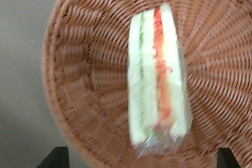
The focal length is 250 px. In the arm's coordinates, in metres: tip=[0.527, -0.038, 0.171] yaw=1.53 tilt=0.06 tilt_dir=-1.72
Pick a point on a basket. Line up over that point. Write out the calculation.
Basket: pixel (246, 41)
Where the gripper would land: (152, 126)
Gap right in the picture ≈ 0.104 m
Gap up in the picture ≈ 0.063 m
Picture right, in the arm's axes = (cos(yaw), sin(yaw)) = (cos(1.53), sin(1.53)) = (0.041, 0.999)
Picture up, in the arm's axes = (-sin(yaw), cos(yaw)) = (-0.999, 0.041)
Move = gap right · picture right + gap up · picture up = 0.104 · (0.041, 0.999) + 0.063 · (-0.999, 0.041) = (-0.059, 0.106) m
Goal = tip + move = (0.527, -0.038) + (-0.059, 0.106) = (0.468, 0.068) m
Distance to move = √((-0.059)² + 0.106²) = 0.121 m
Already lined up (within 0.02 m)? 0.121 ≥ 0.02, so no
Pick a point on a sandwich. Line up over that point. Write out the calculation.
Sandwich: pixel (157, 80)
Where the gripper would land: (152, 126)
Gap right in the picture ≈ 0.003 m
Gap up in the picture ≈ 0.033 m
Picture right, in the arm's axes = (cos(yaw), sin(yaw)) = (cos(1.53), sin(1.53)) = (0.041, 0.999)
Picture up, in the arm's axes = (-sin(yaw), cos(yaw)) = (-0.999, 0.041)
Move = gap right · picture right + gap up · picture up = 0.003 · (0.041, 0.999) + 0.033 · (-0.999, 0.041) = (-0.033, 0.004) m
Goal = tip + move = (0.527, -0.038) + (-0.033, 0.004) = (0.494, -0.034) m
Distance to move = √((-0.033)² + 0.004²) = 0.033 m
Already lined up (within 0.02 m)? 0.033 ≥ 0.02, so no
